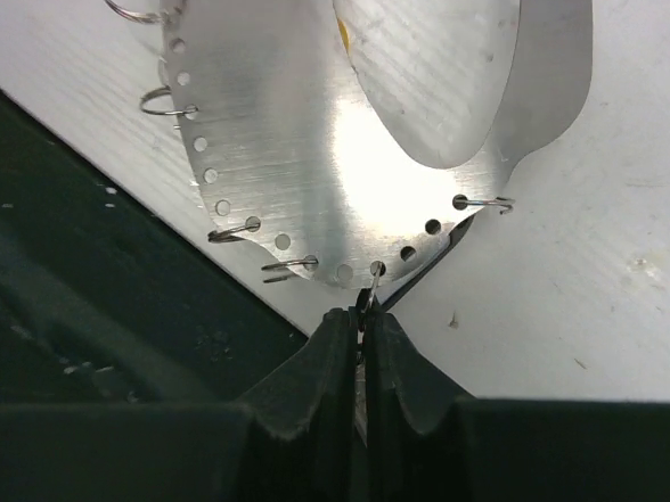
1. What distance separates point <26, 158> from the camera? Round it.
17cm
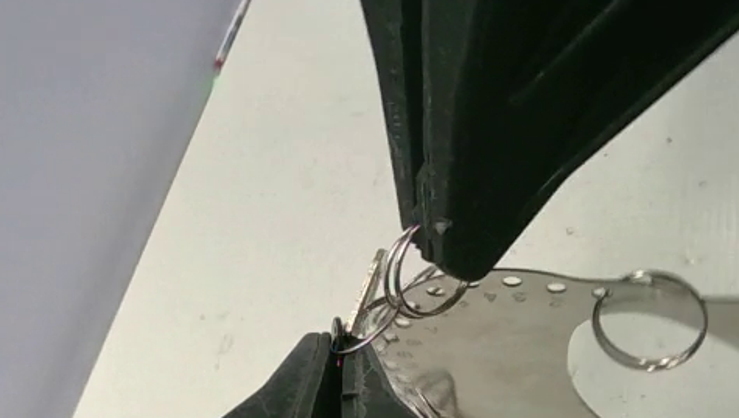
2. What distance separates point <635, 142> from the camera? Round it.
48cm
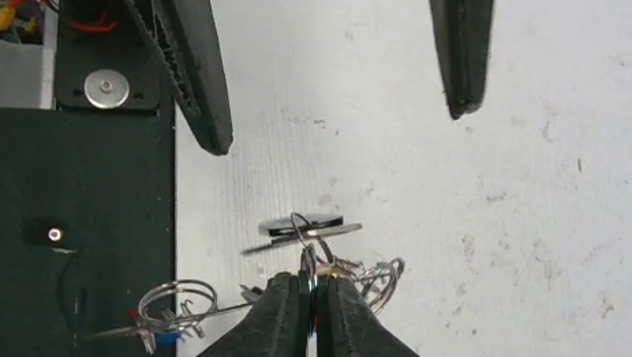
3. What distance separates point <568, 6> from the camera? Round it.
57cm
